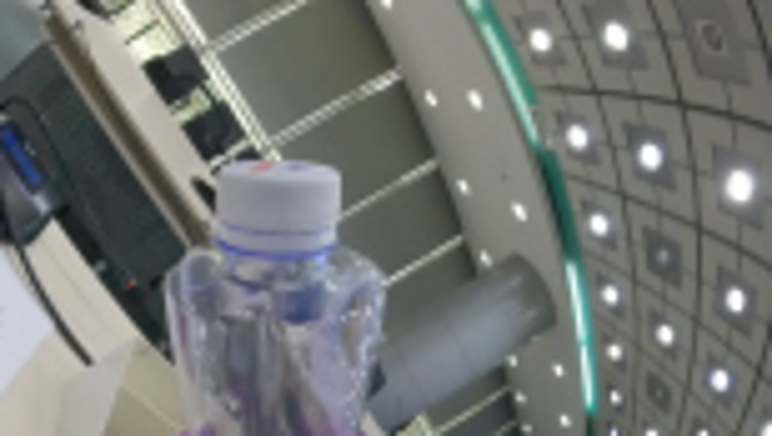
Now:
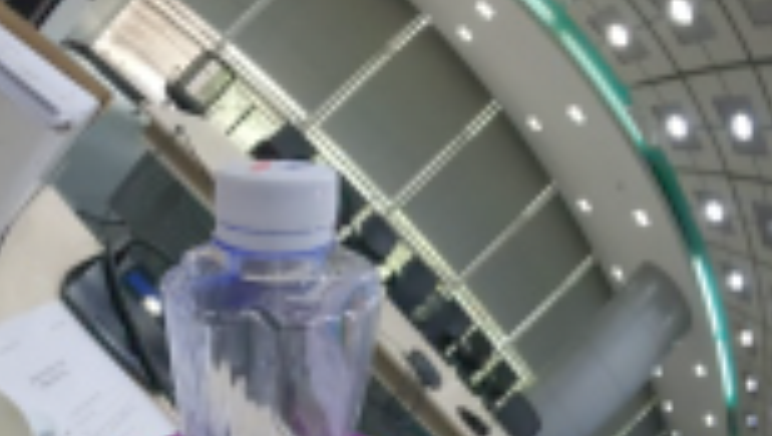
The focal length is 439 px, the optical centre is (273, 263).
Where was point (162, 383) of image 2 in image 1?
[15, 237]
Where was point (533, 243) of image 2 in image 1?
[403, 209]
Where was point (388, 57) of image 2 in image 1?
[302, 4]
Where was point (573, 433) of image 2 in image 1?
[418, 399]
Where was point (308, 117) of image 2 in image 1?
[207, 43]
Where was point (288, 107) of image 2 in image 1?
[190, 30]
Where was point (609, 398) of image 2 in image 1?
[456, 371]
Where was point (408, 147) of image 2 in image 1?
[299, 93]
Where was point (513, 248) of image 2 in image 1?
[382, 210]
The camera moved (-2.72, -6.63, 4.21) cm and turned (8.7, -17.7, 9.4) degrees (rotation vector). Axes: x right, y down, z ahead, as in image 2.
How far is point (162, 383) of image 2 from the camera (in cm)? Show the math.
Same point in image 1: (15, 237)
Lens distortion: too large to triangulate
Depth ≈ 52.1 cm
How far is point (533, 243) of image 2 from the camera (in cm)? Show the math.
Same point in image 1: (403, 209)
Lens distortion: too large to triangulate
Depth ≈ 518.9 cm
